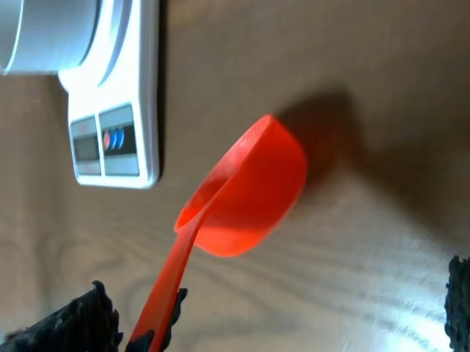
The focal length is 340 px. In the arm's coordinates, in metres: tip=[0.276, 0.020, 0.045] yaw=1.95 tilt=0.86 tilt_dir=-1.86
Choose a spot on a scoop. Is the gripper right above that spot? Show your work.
Scoop: at (245, 197)
Spot straight below the gripper: (371, 276)
Error right in the image ≈ -0.029 m
Error up in the image ≈ 0.033 m
Image right, in the arm's axes = (cos(yaw), sin(yaw)) = (cos(1.95), sin(1.95)) = (-0.370, 0.929)
Image up, in the arm's axes = (-sin(yaw), cos(yaw)) = (-0.929, -0.370)
Move = error right × image right + error up × image up = -0.029 × (-0.370, 0.929) + 0.033 × (-0.929, -0.370) = (-0.020, -0.039) m
Target = tip + move = (0.276, 0.020) + (-0.020, -0.039) = (0.256, -0.019) m
Distance to move = √((-0.020)² + (-0.039)²) = 0.044 m
Lined up (within 0.02 m)? 0.044 ≥ 0.02, so no
